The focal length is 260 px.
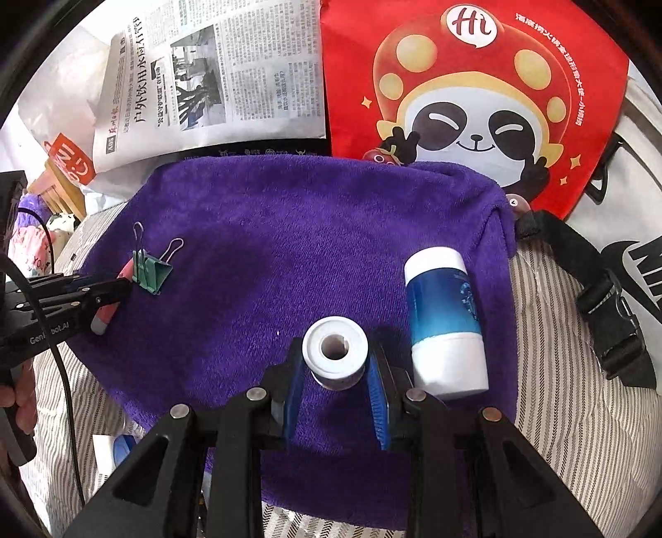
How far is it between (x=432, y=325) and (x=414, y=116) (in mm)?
141

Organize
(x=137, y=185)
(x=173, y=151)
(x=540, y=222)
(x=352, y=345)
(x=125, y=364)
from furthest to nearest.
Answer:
1. (x=137, y=185)
2. (x=173, y=151)
3. (x=540, y=222)
4. (x=125, y=364)
5. (x=352, y=345)

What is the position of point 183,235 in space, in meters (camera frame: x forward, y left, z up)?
(0.195, 0.136, 0.041)

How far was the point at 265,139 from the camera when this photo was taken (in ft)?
0.646

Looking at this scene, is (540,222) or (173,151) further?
(173,151)

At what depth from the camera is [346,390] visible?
0.403 feet

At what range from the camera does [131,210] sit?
0.191 m

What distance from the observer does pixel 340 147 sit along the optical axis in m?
0.191

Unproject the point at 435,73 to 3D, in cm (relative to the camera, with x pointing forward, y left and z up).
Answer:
(11.5, -6.5, 13.6)

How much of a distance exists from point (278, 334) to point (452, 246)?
131mm

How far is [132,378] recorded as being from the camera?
0.125 m

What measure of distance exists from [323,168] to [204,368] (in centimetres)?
16.4

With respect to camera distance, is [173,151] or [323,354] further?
[173,151]

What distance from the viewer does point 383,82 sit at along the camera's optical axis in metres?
0.134

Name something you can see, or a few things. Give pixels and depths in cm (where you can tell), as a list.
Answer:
- black strap (612, 290)
- small white spool (335, 356)
- red panda bag (476, 91): 11.3 cm

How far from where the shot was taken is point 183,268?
174 mm

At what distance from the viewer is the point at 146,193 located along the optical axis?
20.3 cm

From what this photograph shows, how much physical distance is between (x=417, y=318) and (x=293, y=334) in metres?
0.070
